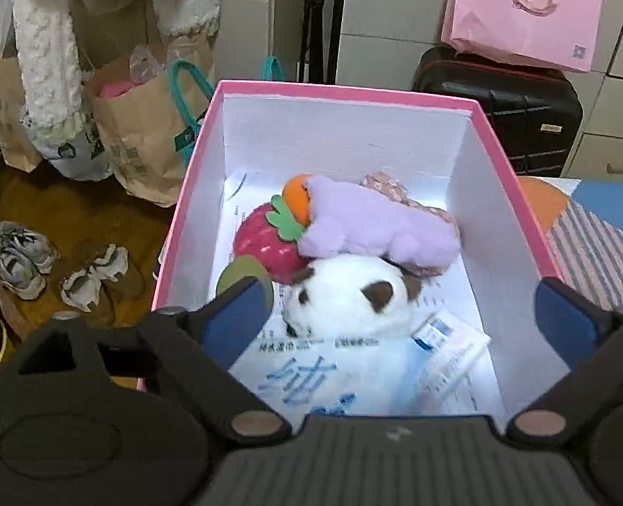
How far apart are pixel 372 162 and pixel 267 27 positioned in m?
0.894

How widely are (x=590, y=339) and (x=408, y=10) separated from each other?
101.0 cm

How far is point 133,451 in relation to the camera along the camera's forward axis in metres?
0.060

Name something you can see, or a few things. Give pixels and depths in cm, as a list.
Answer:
- purple plush toy (377, 225): 29.3 cm
- white plush toy (348, 296): 26.6 cm
- pink box (338, 90): 34.4 cm
- strawberry toy (267, 241): 33.0 cm

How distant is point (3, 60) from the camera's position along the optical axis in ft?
3.146

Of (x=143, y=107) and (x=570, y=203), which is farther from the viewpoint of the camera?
(x=143, y=107)

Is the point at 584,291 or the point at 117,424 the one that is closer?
the point at 117,424

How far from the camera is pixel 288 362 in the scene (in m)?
0.255

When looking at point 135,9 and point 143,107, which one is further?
point 135,9

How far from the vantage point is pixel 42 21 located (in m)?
0.634

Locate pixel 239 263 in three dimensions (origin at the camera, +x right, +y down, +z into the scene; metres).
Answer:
(-0.046, 0.007, 0.308)

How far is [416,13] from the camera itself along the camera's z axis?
3.077 feet

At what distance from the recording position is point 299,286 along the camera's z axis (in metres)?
0.277

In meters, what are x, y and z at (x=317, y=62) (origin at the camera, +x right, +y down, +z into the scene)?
(0.007, -0.488, 1.183)

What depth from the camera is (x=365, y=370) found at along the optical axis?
0.234m

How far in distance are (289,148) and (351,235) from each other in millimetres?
128

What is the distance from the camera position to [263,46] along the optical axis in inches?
45.59

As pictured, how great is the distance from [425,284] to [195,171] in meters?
0.187
